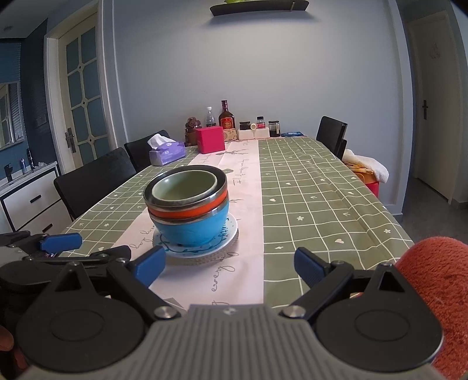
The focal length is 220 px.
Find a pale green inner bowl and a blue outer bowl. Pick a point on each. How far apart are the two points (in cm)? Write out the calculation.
Pale green inner bowl: at (187, 186), depth: about 35.7 cm
Blue outer bowl: at (194, 234), depth: about 30.8 cm
Gap across the image: about 7.3 cm
Depth gap = 35.7 - 30.8 = 4.9 cm
Total distance = sqrt(gap across the image^2 + depth gap^2) = sqrt(7.3^2 + 4.9^2) = 8.8 cm
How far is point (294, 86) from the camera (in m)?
1.215
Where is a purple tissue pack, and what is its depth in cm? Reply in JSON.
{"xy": [166, 153], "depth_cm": 95.5}
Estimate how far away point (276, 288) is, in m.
0.246
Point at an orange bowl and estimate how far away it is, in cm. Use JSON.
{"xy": [194, 212], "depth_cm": 29.3}
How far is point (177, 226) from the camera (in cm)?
29.6
